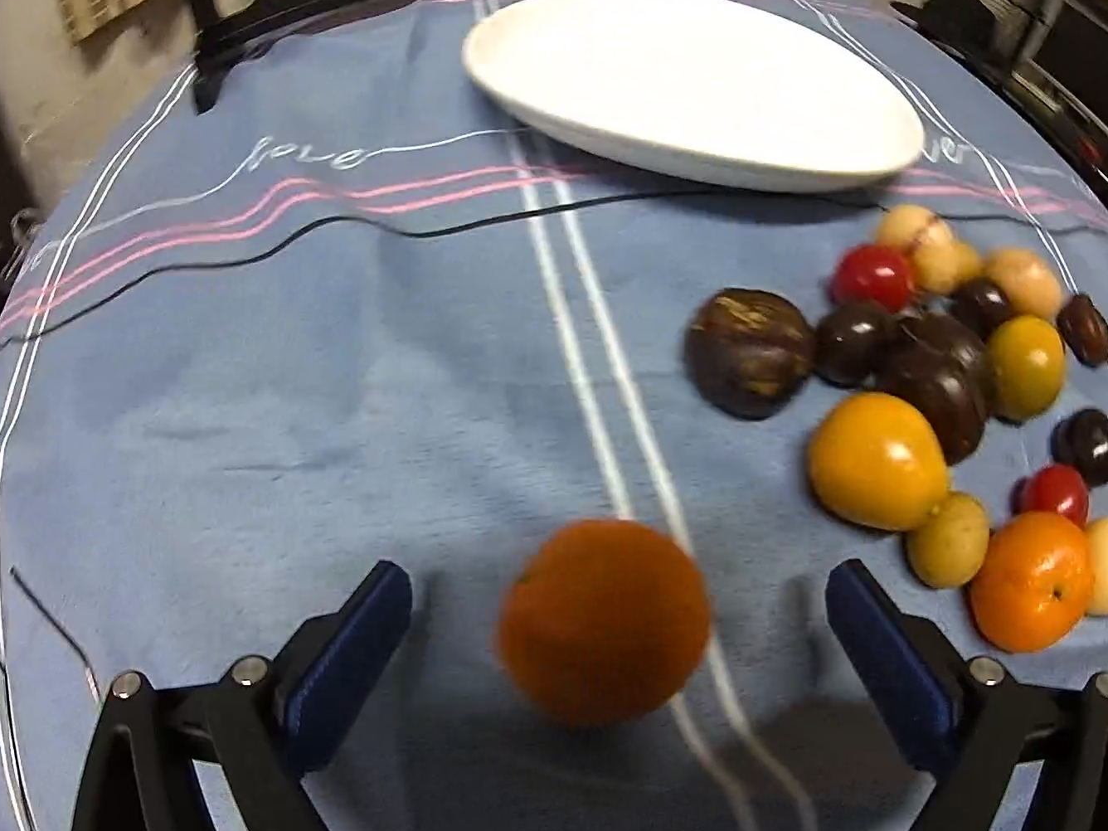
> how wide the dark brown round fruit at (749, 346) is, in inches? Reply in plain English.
The physical width of the dark brown round fruit at (749, 346) comes out to 1.5 inches.
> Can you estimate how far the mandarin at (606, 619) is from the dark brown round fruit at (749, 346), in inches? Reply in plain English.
The mandarin at (606, 619) lies at a distance from the dark brown round fruit at (749, 346) of about 3.5 inches.
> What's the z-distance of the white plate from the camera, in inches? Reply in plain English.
From the viewpoint of this photo, the white plate is 9.8 inches away.
